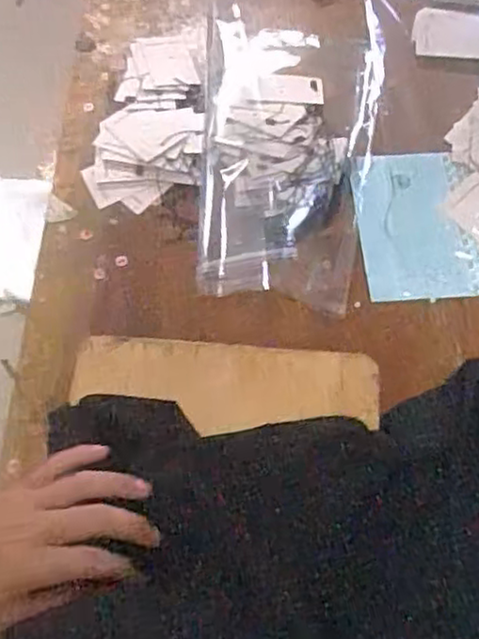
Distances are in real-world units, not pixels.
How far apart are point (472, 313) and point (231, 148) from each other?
276 millimetres

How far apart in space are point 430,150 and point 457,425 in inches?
10.91

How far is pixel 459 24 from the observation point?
71.0 centimetres

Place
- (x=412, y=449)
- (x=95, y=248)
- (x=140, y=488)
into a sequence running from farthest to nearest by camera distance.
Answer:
1. (x=95, y=248)
2. (x=412, y=449)
3. (x=140, y=488)

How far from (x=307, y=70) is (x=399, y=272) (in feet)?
0.829

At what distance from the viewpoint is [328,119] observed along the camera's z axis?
2.189 feet

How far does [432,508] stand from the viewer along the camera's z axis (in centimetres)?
54.4

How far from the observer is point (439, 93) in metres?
0.685

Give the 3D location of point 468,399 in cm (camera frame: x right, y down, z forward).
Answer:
(18.6, 6.3, 56.5)

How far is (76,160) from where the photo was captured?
0.677m

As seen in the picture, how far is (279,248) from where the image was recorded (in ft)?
1.915

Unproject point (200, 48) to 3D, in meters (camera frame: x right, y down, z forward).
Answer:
(-0.042, -0.298, 0.722)

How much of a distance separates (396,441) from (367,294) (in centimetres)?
13.7

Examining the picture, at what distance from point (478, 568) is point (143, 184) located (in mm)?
436

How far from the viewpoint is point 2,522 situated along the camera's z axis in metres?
0.450

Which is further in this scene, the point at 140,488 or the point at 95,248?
the point at 95,248

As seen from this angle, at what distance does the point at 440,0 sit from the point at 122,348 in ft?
1.672

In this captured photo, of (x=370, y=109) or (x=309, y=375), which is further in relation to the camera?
(x=370, y=109)

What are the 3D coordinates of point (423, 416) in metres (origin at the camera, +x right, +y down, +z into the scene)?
(0.147, 0.075, 0.559)

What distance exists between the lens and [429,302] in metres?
0.615

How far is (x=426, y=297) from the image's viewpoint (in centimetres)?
61.9

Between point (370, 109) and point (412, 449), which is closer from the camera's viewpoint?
point (412, 449)

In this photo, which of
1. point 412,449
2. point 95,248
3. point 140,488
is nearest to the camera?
point 140,488
